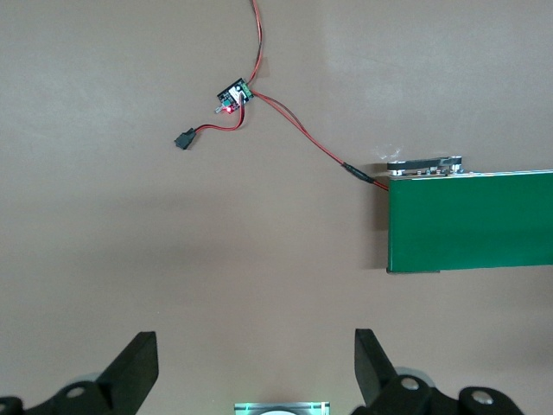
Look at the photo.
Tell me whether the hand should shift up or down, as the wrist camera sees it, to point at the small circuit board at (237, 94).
Up
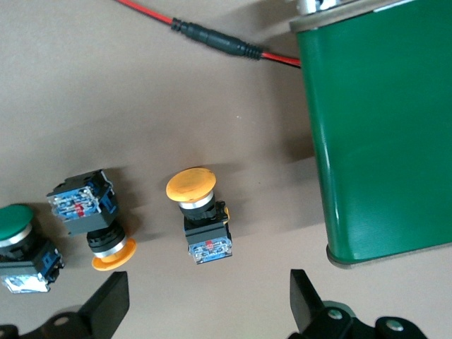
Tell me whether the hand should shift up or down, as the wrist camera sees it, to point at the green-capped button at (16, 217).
Up
